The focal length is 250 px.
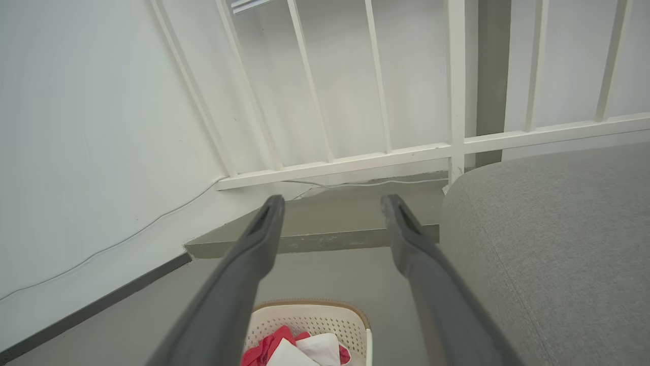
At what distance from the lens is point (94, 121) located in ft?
2.331

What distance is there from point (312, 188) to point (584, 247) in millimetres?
957

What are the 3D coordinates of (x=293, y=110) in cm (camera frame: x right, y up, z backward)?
(-13.8, 28.7, -102.8)

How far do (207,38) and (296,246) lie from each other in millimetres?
770

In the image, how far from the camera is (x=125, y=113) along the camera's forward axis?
0.751 m

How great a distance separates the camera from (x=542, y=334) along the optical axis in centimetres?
22.2

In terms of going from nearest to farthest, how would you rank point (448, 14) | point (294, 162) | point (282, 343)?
point (282, 343), point (448, 14), point (294, 162)

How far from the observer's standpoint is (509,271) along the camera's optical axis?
0.288 meters

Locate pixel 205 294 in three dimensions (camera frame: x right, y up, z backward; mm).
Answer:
(-32, -30, -64)

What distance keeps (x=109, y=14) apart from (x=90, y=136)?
14.01 inches

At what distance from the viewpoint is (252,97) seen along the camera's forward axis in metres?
0.784

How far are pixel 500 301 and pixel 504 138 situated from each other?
60.8 cm

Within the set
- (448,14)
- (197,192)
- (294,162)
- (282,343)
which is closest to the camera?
(282,343)

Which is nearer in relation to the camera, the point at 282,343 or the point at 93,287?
the point at 282,343

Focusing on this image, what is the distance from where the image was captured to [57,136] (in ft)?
2.186

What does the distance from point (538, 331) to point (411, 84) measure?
87.7 centimetres

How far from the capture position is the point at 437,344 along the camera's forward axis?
0.060 meters

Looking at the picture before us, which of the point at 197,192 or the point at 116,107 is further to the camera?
the point at 197,192

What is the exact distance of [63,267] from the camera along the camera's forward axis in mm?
743

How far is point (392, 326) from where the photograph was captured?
564mm

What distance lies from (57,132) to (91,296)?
560mm

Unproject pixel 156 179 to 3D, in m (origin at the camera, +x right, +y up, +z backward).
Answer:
(-0.590, 0.000, -0.843)
